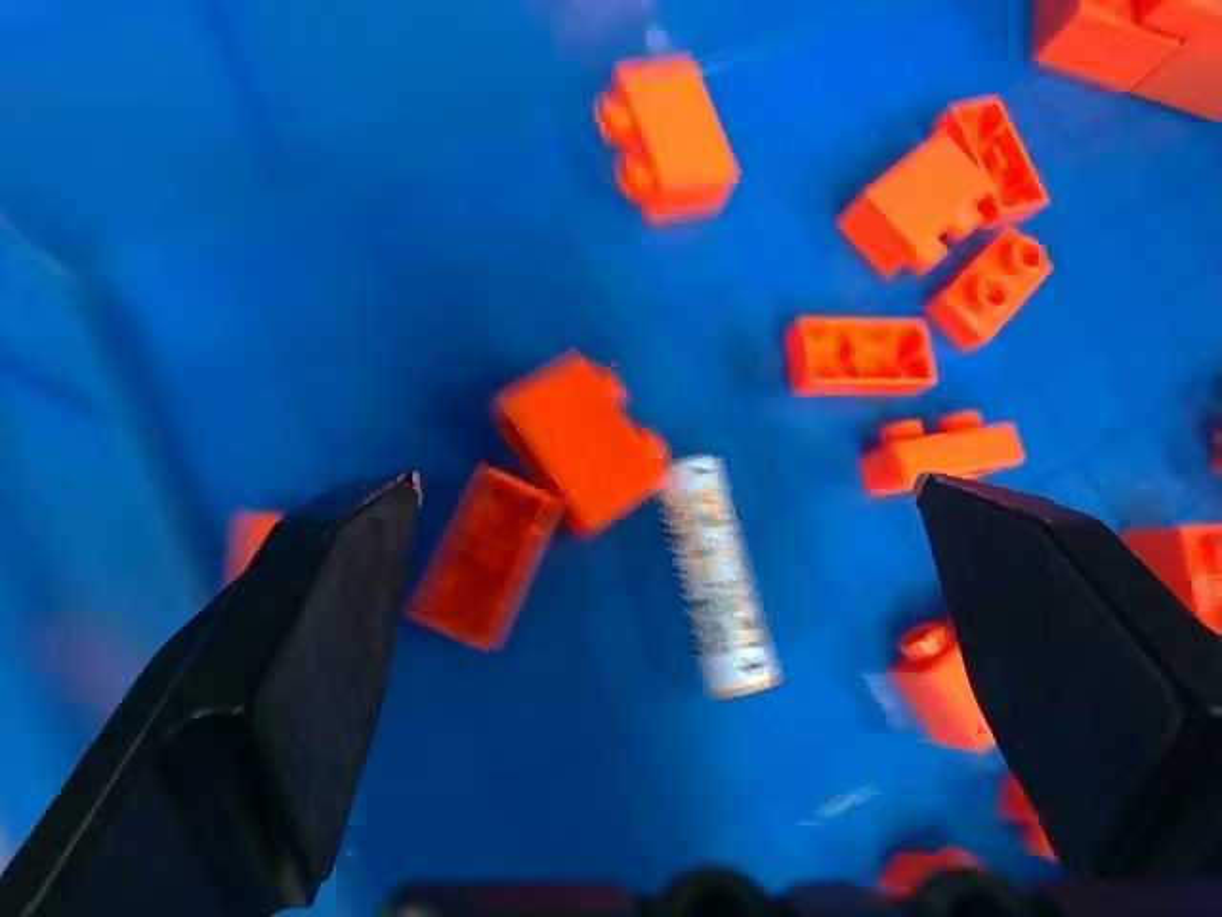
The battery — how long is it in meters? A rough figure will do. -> 0.05m.
